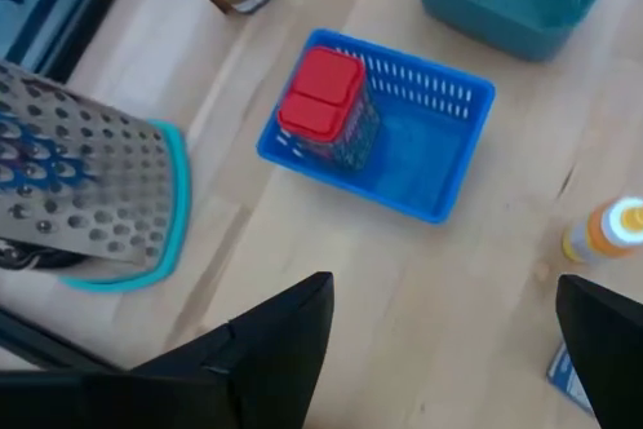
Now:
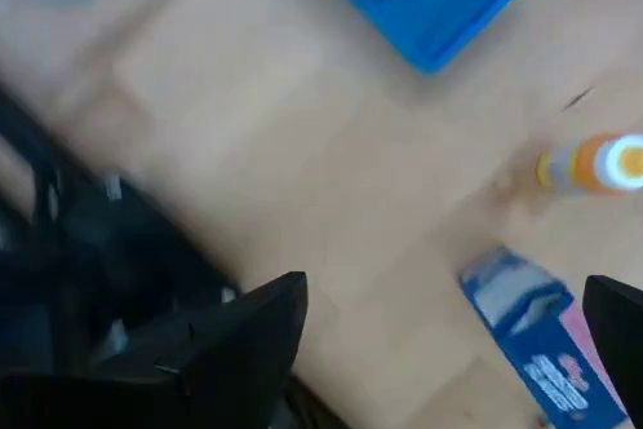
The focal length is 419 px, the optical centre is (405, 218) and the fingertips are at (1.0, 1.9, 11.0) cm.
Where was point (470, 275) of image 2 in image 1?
[554, 368]
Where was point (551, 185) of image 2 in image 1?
[582, 259]
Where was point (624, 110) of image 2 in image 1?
[610, 171]
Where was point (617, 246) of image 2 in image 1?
out of view
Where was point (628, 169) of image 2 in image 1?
[633, 228]
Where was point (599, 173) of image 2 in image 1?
[612, 240]
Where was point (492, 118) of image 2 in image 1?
[506, 227]
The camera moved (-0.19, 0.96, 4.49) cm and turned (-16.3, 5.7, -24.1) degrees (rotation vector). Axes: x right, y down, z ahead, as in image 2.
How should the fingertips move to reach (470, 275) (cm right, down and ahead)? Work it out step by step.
Same point in image 1: (554, 368)
Lens distortion: small, but the point shifts too little to triangulate reliably
Depth by eye ≈ 29.0 cm
Right of the camera = (x − centre x) × depth ÷ focal length = (470 − 405) × 29.0 ÷ 419 = 4.5 cm
Down from the camera = (y − centre y) × depth ÷ focal length = (275 − 218) × 29.0 ÷ 419 = 3.9 cm
From the fingertips = (right, down, depth) − fingertips = (4.5, 3.9, 29.0) − (1.0, 1.9, 11.0) = (3.5, 2.0, 18.0) cm
Between the fingers? no
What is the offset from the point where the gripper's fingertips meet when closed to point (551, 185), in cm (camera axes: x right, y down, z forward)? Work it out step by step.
Same point in image 1: (582, 259)
Lens distortion: small
Without the rotation = (582, 259) rotated by (16.3, -5.7, 24.1) degrees = (528, 201)
Disparity in x = 528 − 551 = -23 px
Pixels from centre = 528 − 405 = 123 px
Depth = (focal length × move right − pixels from centre × move ahead) ÷ disparity = (419 × (-0.19) − 123 × 4.49) ÷ (-23) = (-79.61 − 552.27) ÷ (-23) = -631.88 ÷ (-23) = 27.5 cm
Right of the camera = (x − centre x) × depth ÷ focal length = (551 − 405) × 27.5 ÷ 419 = 9.6 cm
Down from the camera = (y − centre y) × depth ÷ focal length = (185 − 218) × 27.5 ÷ 419 = -2.2 cm
From the fingertips = (right, down, depth) − fingertips = (9.6, -2.2, 27.5) − (1.0, 1.9, 11.0) = (8.6, -4.1, 16.5) cm
Between the fingers? no
